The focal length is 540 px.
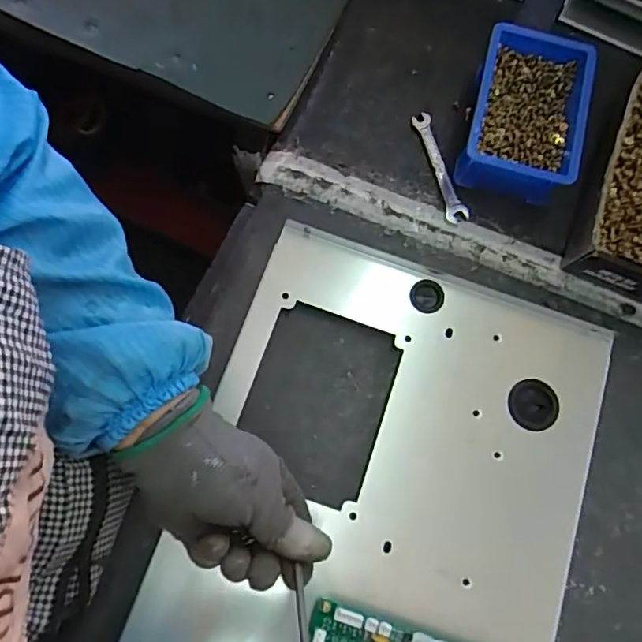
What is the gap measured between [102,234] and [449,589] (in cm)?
35.9

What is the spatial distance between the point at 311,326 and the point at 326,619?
0.23 metres

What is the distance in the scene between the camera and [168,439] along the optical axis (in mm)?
314

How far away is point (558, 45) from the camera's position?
20.76 inches

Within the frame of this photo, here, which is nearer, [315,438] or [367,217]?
[315,438]

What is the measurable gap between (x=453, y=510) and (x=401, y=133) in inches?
13.98

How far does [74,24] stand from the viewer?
53.6 centimetres

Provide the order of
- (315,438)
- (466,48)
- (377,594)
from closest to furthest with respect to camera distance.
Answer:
(377,594)
(315,438)
(466,48)

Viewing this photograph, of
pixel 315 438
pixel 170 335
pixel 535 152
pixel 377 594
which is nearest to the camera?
pixel 170 335

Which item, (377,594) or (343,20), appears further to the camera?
(343,20)

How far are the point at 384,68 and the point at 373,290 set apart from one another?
0.25 metres

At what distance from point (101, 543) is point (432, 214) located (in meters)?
0.39

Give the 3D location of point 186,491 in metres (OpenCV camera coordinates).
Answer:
(-0.081, 0.102, 0.325)

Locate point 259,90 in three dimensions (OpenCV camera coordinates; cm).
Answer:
(-6.3, -23.4, 54.9)

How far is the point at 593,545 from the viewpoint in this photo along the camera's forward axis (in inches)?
17.75

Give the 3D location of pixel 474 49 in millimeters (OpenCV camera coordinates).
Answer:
(159, -281, 560)

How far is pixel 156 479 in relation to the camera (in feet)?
1.07

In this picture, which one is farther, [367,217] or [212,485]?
[367,217]

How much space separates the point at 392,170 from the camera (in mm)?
526

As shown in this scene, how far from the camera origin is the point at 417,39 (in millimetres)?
575

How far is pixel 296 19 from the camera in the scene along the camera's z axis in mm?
566

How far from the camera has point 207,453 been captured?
32.1cm

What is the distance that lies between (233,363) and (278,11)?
379 millimetres
